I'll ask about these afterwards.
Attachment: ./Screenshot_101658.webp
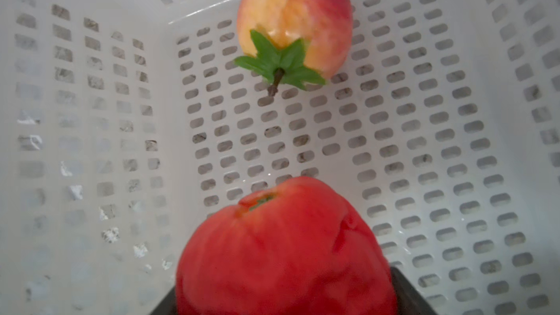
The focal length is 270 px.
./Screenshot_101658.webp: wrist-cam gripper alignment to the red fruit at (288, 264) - 0.000 m left / 0.033 m up
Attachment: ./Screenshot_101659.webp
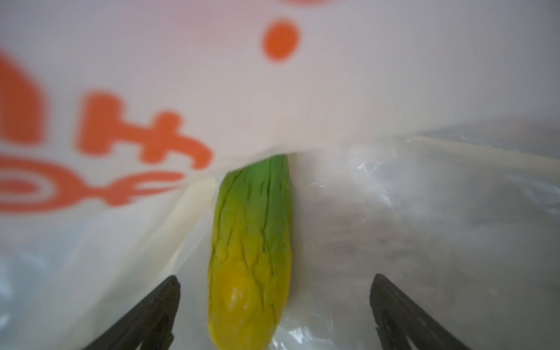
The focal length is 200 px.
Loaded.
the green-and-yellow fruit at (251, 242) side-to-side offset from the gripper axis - 0.012 m left
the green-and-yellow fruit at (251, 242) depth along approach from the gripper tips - 0.020 m
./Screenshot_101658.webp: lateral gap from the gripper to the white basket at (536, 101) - 0.120 m right
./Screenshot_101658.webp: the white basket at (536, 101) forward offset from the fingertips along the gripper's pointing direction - 0.058 m
